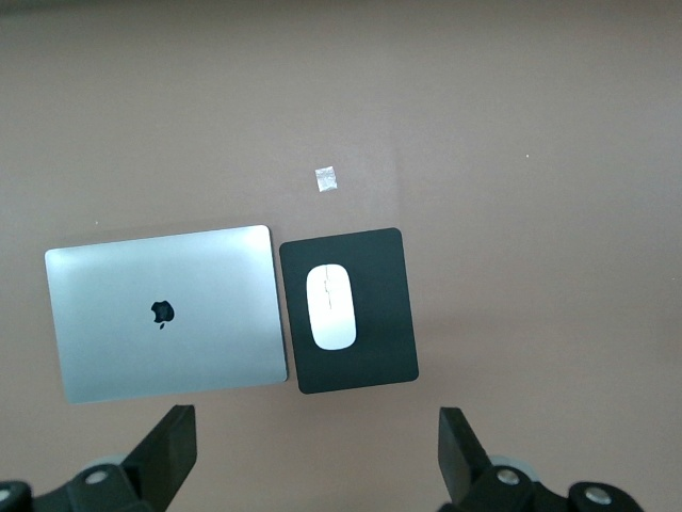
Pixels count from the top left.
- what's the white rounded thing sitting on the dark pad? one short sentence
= It's a white computer mouse.
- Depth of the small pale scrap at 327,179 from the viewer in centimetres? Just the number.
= 54.0
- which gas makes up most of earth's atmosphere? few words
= Nitrogen, about 78%
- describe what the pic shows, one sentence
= A closed silver laptop lies beside a dark mouse pad with a white mouse on it, with a small pale scrap nearby on a plain brownish surface and two black gripper fingers at the bottom edge.
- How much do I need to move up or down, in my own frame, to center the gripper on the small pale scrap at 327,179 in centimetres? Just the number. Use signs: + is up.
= 13.4
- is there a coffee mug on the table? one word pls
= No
